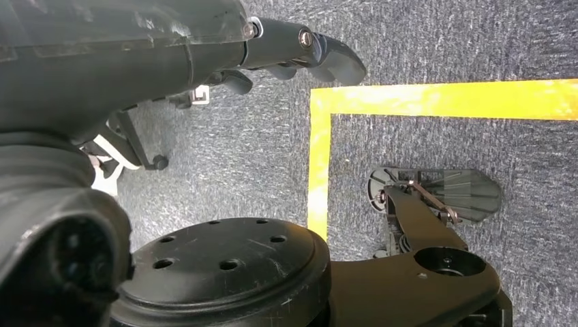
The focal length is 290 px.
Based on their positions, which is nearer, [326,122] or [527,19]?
[527,19]

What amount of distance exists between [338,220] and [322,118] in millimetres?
222

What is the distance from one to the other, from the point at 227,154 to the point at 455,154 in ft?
1.922

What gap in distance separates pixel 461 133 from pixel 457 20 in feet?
0.561

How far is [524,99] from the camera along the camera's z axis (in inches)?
15.89

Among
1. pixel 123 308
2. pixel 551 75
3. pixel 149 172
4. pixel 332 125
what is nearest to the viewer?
pixel 123 308

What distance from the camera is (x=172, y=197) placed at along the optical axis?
108.2 cm

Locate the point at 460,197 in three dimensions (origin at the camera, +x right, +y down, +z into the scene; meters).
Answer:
(0.268, 0.058, 0.458)

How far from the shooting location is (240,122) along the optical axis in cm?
79.5

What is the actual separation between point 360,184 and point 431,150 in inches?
5.95

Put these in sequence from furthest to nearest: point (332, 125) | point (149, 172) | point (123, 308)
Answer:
point (149, 172), point (332, 125), point (123, 308)

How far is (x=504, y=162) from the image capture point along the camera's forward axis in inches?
16.79

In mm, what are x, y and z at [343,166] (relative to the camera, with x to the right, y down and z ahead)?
(110, 11, 607)

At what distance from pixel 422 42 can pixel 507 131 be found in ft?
0.616

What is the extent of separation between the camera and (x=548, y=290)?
0.416 metres

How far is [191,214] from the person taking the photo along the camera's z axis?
1.014 metres

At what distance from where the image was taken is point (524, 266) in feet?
1.407

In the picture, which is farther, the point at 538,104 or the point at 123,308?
the point at 538,104

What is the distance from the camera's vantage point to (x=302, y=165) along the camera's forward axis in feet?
2.237

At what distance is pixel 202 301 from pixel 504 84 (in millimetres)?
487

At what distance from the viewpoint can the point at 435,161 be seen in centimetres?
48.6

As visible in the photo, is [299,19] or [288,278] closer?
[288,278]

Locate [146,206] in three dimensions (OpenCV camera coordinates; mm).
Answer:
(-595, 188, 1221)
